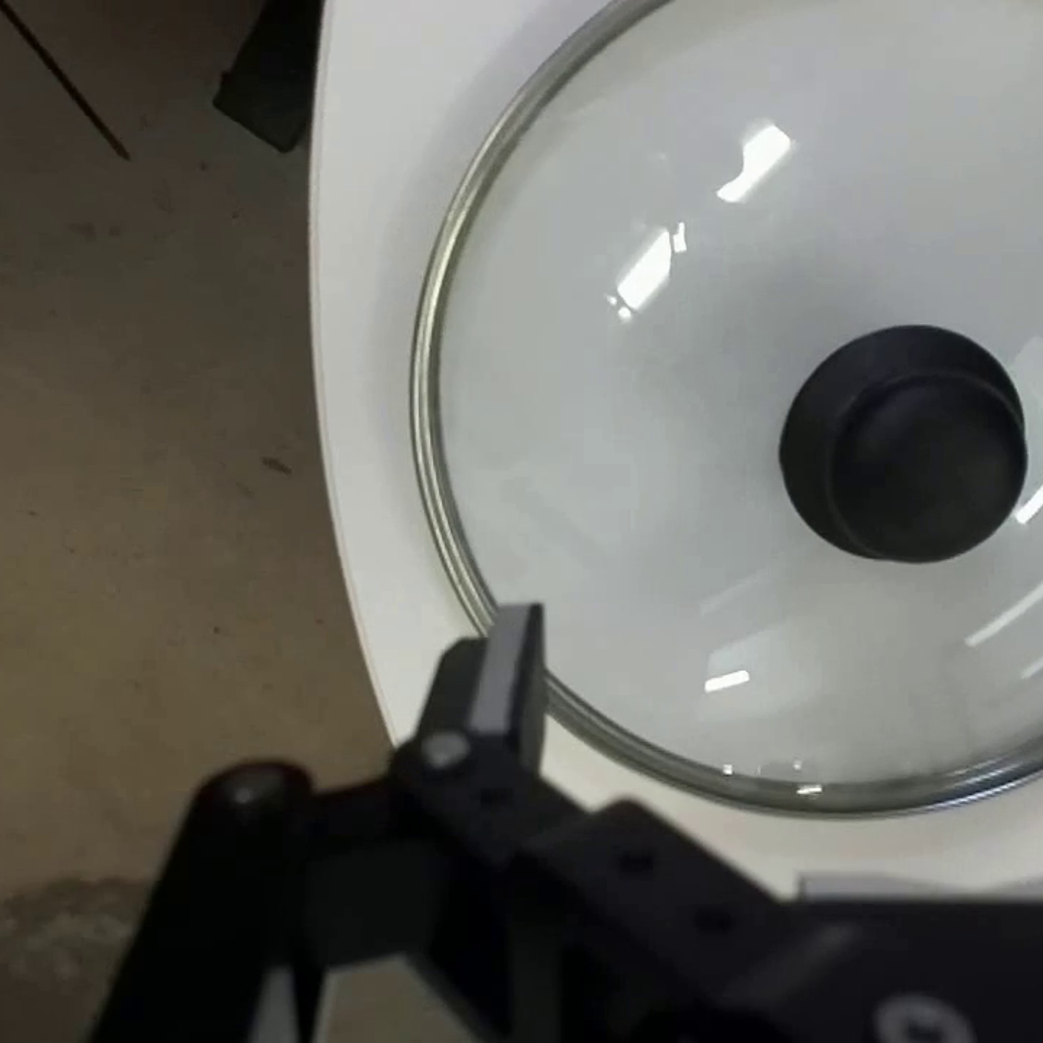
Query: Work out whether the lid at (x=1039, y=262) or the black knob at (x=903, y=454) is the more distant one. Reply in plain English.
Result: From the camera's viewpoint, the farther of the lid at (x=1039, y=262) and the black knob at (x=903, y=454) is the lid.
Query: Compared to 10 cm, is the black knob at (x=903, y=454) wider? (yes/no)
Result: no
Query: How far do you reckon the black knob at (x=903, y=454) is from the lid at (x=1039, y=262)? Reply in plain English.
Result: The lid at (x=1039, y=262) lies at a distance from the black knob at (x=903, y=454) of about 3.7 in.
